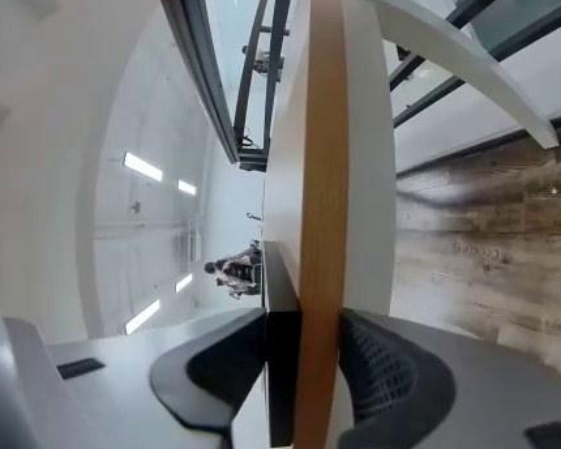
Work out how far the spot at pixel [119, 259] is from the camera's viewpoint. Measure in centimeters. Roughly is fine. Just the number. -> 312
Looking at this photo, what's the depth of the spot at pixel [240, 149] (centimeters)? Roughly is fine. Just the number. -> 118
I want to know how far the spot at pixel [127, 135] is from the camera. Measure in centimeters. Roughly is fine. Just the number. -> 308
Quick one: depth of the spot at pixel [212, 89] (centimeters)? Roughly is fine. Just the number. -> 54
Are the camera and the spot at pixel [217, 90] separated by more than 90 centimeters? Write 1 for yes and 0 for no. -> 0
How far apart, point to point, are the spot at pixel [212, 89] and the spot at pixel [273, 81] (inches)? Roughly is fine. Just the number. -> 8
